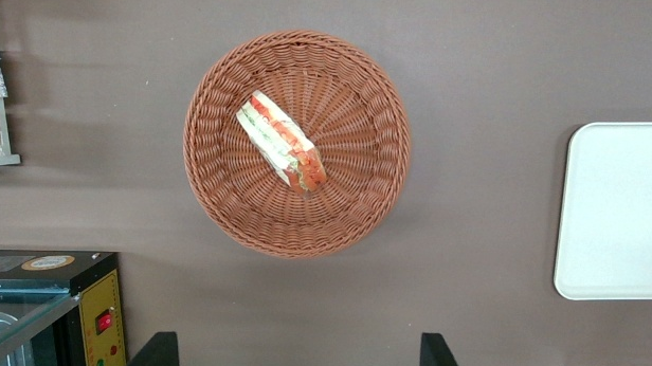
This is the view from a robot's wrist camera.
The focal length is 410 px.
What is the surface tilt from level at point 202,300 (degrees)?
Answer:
0
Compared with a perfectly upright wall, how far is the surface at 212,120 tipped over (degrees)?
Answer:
30
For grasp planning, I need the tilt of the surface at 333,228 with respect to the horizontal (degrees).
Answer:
53
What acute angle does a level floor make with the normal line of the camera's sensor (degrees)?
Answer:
81
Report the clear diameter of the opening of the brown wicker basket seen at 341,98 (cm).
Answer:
27.3
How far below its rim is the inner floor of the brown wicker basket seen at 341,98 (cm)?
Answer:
4.6
